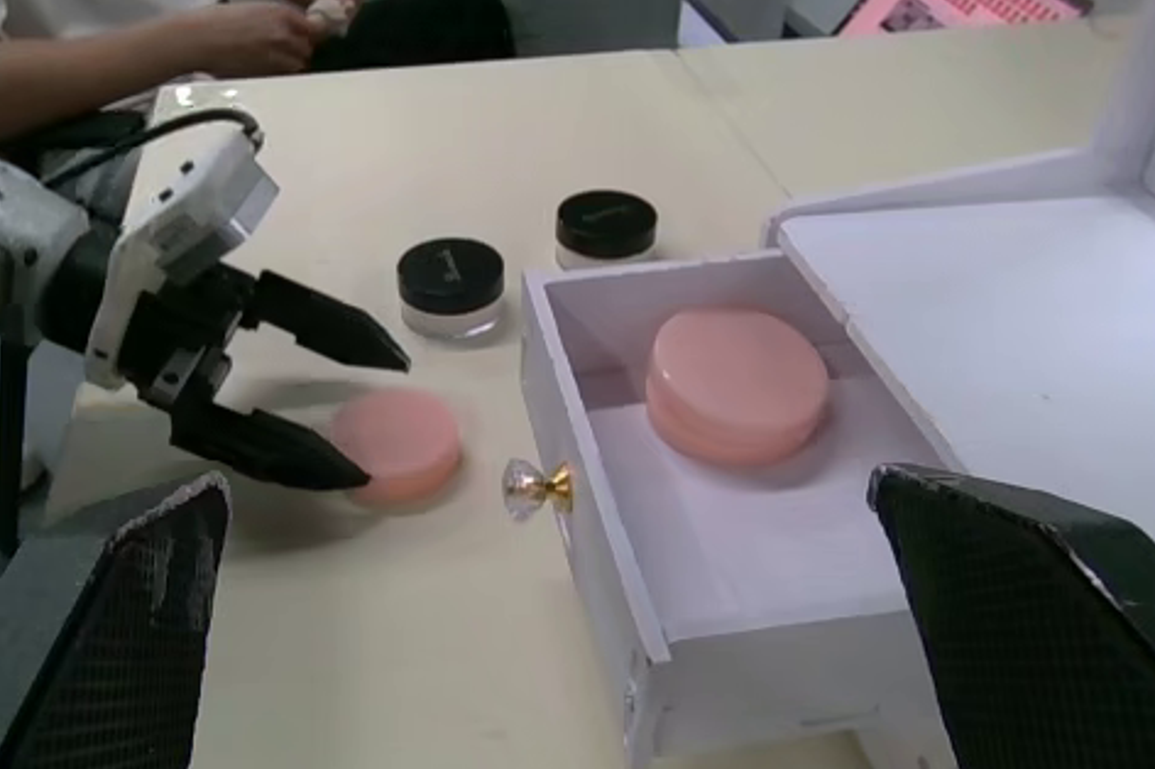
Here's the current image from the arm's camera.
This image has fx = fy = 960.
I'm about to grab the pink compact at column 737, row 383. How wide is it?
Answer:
2.1 inches.
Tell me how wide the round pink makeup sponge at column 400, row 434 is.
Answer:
1.7 inches.
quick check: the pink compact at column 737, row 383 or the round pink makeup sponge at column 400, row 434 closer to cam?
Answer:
The pink compact.
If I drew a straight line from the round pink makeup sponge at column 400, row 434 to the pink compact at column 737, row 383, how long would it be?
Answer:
6.0 inches.
